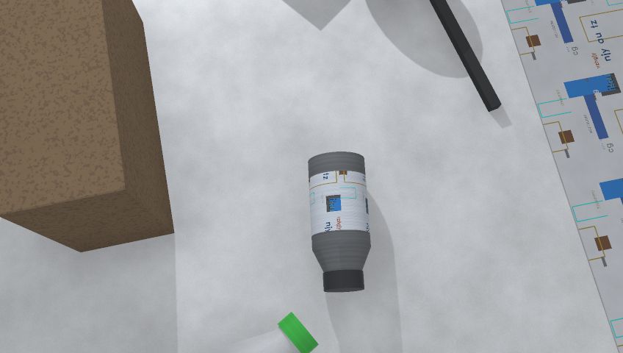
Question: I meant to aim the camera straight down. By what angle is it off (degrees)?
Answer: 17

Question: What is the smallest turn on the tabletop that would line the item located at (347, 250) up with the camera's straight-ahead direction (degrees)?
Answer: 3

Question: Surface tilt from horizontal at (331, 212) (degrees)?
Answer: 18

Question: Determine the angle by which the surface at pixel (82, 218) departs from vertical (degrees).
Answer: 0

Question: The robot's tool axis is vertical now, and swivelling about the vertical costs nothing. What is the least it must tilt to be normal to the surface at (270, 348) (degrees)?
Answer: 28

